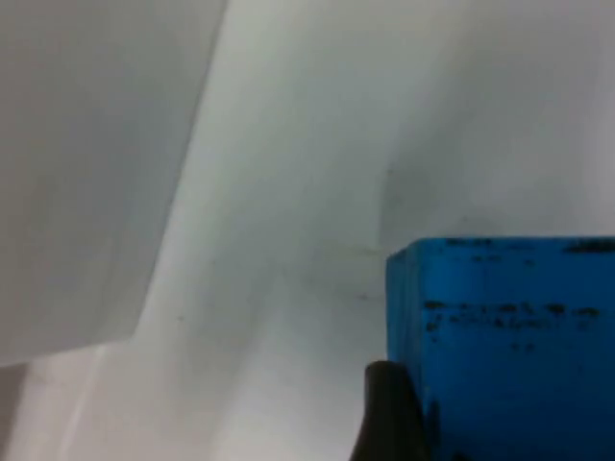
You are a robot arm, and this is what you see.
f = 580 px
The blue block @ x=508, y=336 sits 94 mm from the camera.
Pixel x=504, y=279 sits 97 mm from the camera.
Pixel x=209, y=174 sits 182 mm from the camera.
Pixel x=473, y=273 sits 97 mm from the camera.
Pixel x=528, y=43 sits 184 mm from the camera.
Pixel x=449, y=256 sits 98 mm from the camera.
